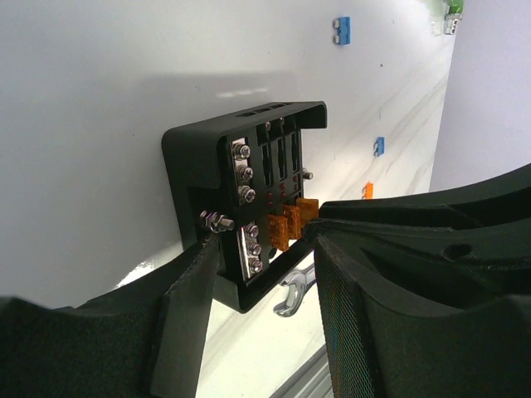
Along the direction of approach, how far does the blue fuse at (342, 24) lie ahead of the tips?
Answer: roughly 16.6 centimetres
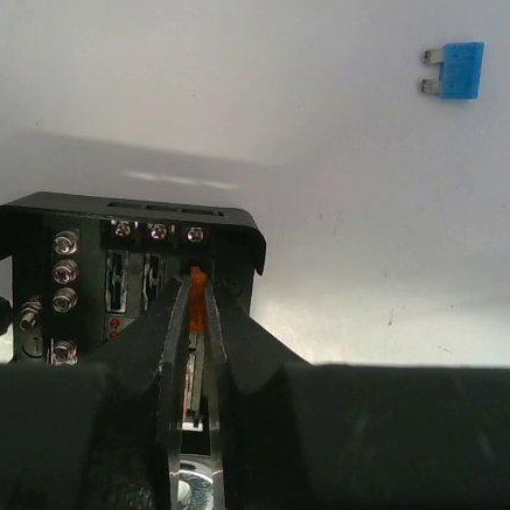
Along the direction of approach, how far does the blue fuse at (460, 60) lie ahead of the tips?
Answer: roughly 6.3 centimetres
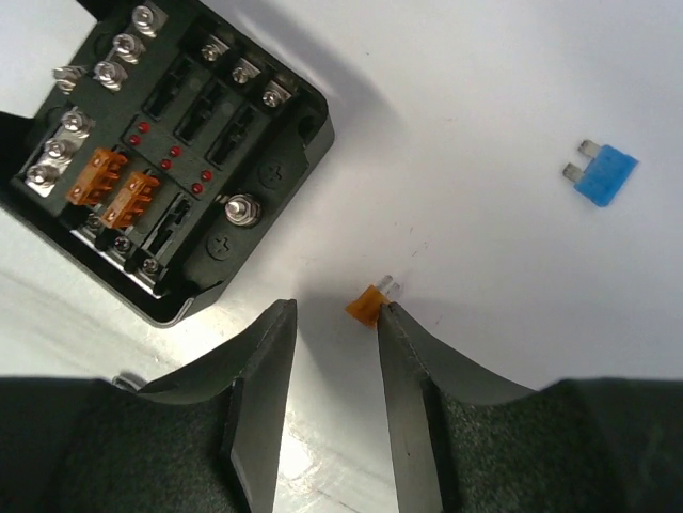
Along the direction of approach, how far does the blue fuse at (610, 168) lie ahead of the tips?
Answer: roughly 3.4 centimetres
